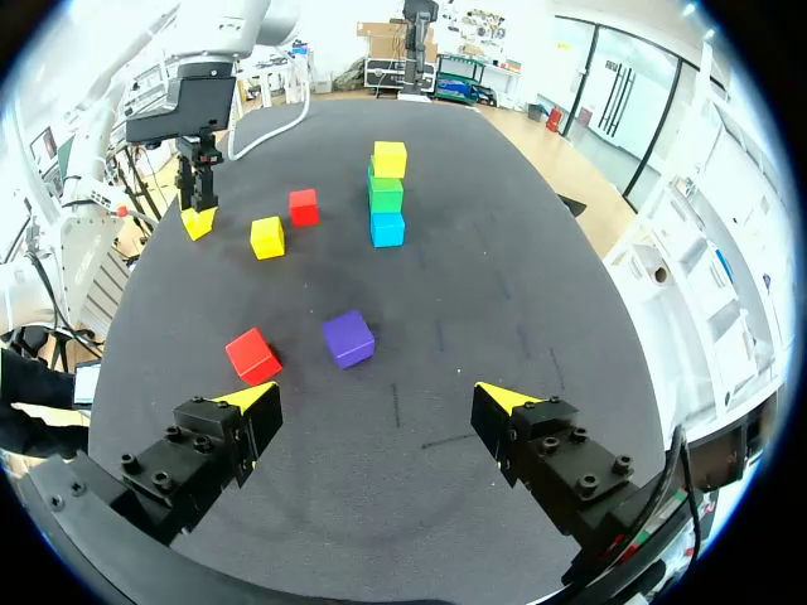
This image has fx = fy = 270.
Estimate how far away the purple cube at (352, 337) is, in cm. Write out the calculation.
Physical size ≈ 3.1 cm
Edge pixels: (330, 348), (369, 329)
Size in pixels = √((369 − 330)² + (348 − 329)²) = 43 px
Depth = focal length × physical size ÷ size in pixels = 270 × 3.1 ÷ 43 = 19.5 cm
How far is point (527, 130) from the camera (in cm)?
283.0
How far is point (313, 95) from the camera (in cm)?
306.9
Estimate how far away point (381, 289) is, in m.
0.25
